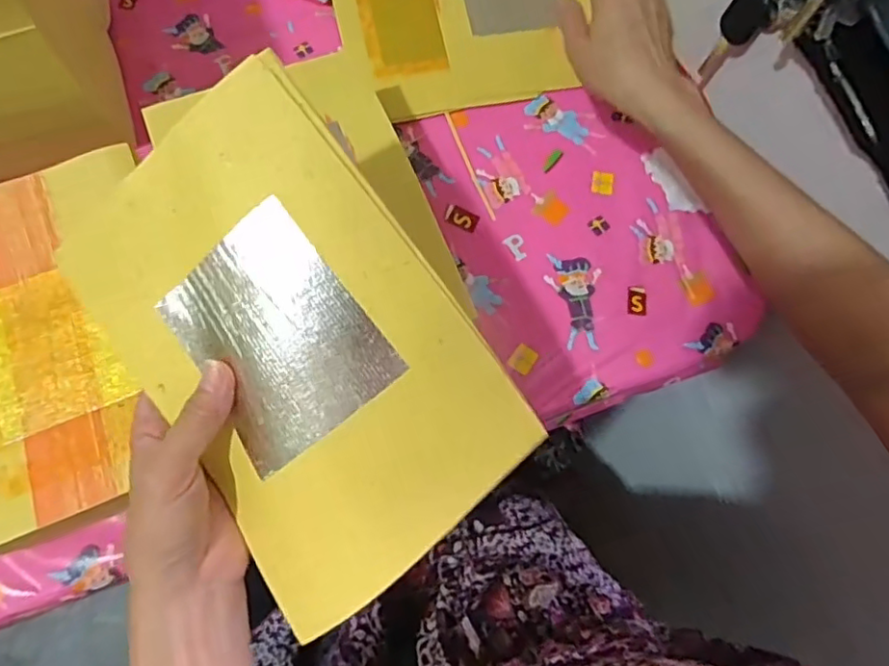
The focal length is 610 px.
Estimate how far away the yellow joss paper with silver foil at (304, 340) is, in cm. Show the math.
Edges: (155, 138), (437, 541)
True size ≈ 23.8 cm
Size in pixels = sqrt((437 - 155)^2 + (541 - 138)^2) = 492 px
Depth = focal length * true size / size in pixels = 610 * 23.8 / 492 = 29.5 cm
